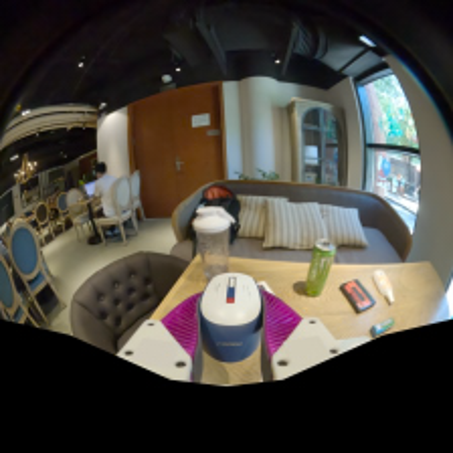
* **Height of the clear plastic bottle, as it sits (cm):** 21.5
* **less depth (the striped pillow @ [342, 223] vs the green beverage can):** green beverage can
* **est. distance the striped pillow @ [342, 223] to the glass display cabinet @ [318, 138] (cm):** 162.4
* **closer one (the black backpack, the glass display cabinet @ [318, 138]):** black backpack
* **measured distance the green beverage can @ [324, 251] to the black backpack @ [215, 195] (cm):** 126.8
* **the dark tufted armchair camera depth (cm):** 64.2
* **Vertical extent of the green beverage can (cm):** 15.0
